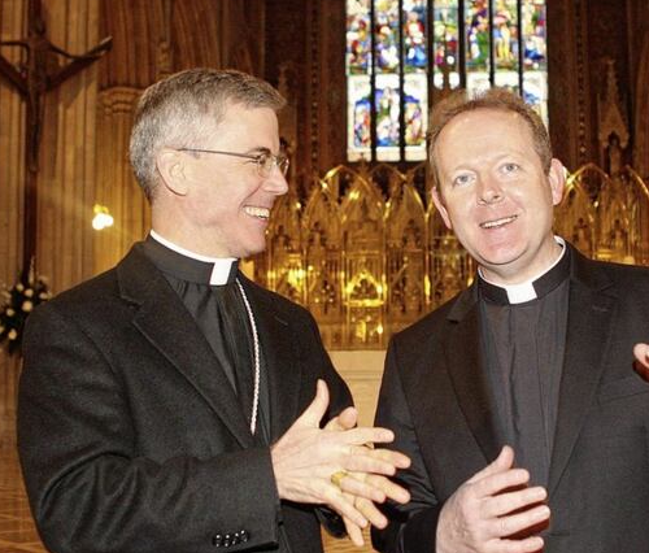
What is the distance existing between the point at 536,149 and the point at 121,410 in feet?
2.86

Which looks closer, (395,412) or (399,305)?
(395,412)

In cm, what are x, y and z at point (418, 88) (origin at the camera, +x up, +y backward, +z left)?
(419, -2295, -210)

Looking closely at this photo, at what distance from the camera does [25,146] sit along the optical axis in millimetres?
9918

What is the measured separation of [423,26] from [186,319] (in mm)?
22170

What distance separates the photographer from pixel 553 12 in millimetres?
22665

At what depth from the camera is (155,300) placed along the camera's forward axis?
1824mm

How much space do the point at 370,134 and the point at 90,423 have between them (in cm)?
2140

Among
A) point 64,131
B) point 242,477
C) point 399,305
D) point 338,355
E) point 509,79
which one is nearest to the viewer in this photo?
point 242,477

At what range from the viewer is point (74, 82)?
10398 mm

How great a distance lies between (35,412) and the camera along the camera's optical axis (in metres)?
1.67

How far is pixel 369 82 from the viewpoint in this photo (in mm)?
22962

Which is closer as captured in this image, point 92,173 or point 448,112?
point 448,112

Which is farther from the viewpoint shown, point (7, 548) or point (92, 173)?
point (92, 173)

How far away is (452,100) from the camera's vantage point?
1.92m

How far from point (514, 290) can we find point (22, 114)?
29.0ft

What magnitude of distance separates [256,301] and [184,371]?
33 centimetres

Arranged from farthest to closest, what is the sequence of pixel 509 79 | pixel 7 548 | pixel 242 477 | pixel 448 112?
pixel 509 79
pixel 7 548
pixel 448 112
pixel 242 477

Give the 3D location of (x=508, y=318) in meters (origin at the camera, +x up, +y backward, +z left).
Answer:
(-0.08, -1.93, -0.35)

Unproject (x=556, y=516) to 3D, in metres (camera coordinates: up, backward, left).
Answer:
(-0.39, -1.66, -0.38)

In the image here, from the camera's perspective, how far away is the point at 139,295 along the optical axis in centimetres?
183

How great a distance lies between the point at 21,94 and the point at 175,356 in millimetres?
8744

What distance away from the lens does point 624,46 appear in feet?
73.4
